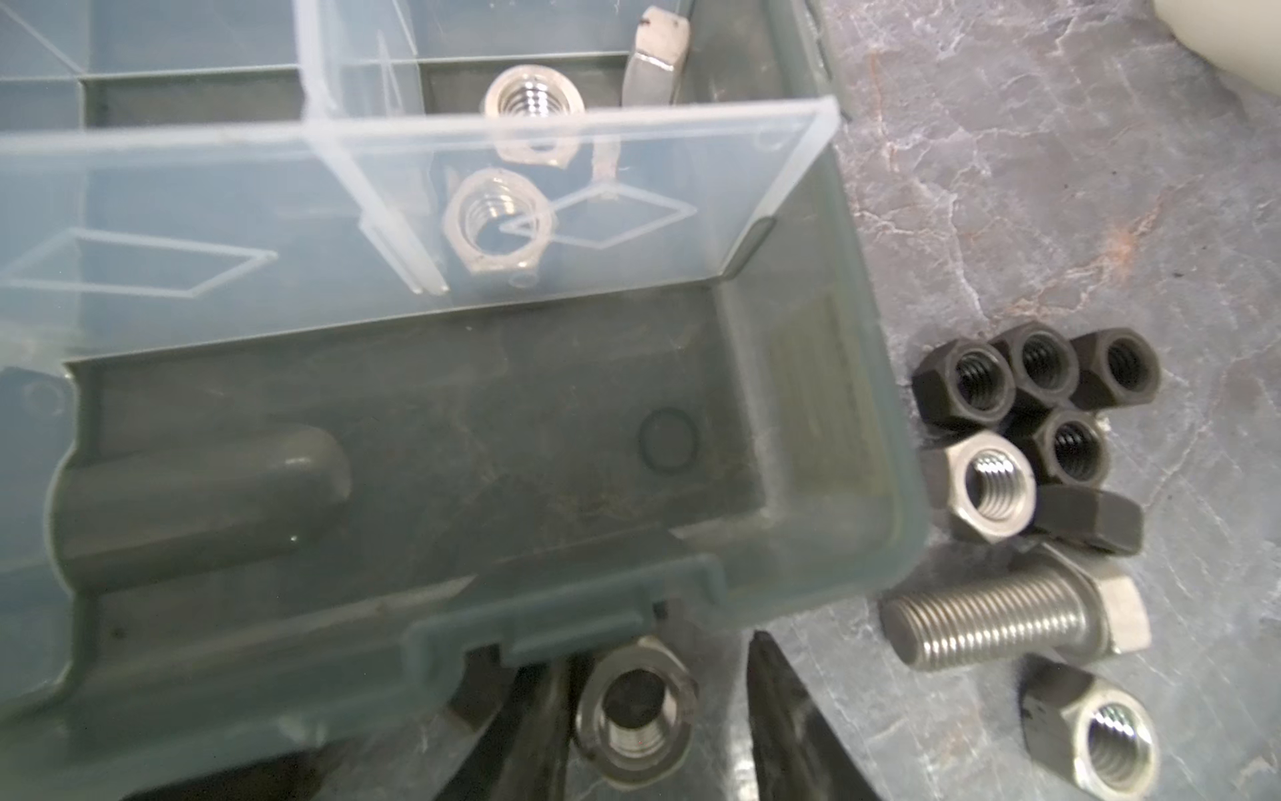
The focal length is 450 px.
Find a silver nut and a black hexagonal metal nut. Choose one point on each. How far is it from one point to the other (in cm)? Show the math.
Silver nut: at (981, 482), depth: about 11.7 cm
Black hexagonal metal nut: at (1083, 515), depth: about 10.6 cm
Difference across the image: about 1.7 cm
Depth difference = 11.7 - 10.6 = 1.1 cm
Total distance = sqrt(difference across the image^2 + depth difference^2) = sqrt(1.7^2 + 1.1^2) = 2.0 cm
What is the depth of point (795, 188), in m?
0.08
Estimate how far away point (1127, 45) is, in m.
0.17
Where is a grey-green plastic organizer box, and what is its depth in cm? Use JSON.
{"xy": [357, 485], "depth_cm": 9.8}
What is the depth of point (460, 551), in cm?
9.9
